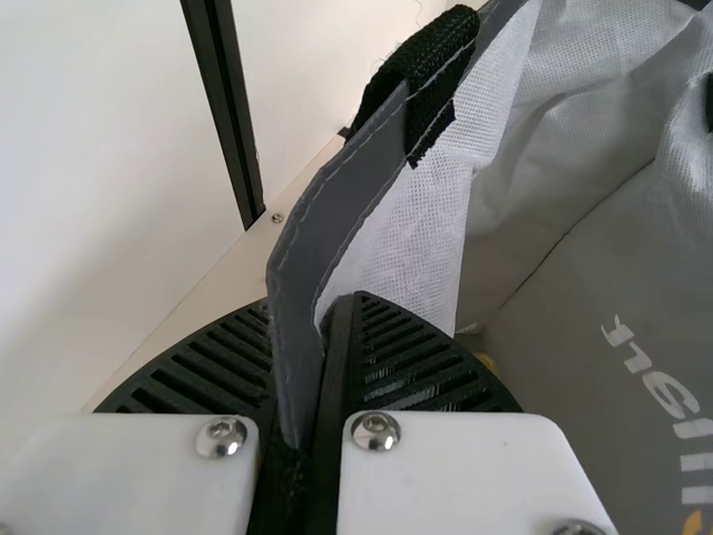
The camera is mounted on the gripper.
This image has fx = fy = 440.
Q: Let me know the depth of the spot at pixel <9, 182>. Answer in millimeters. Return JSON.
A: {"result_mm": 240}
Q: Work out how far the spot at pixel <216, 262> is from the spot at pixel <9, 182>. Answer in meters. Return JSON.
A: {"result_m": 0.244}
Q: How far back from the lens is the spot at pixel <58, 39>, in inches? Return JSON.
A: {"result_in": 8.8}
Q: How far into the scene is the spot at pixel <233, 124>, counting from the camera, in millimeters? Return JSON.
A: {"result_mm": 379}
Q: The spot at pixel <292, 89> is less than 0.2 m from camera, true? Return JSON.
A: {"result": false}
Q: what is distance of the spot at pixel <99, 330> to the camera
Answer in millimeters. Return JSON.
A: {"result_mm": 368}
